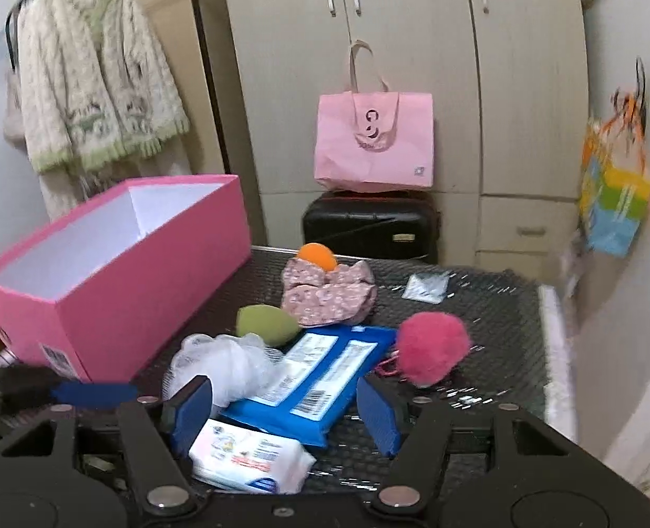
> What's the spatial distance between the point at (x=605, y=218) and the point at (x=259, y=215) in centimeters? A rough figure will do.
Just about 110 cm.
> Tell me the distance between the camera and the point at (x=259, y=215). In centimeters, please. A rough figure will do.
It's about 139 cm away.
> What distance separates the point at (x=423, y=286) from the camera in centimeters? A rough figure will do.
Close to 41 cm.
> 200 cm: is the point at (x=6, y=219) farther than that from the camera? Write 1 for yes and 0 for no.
0
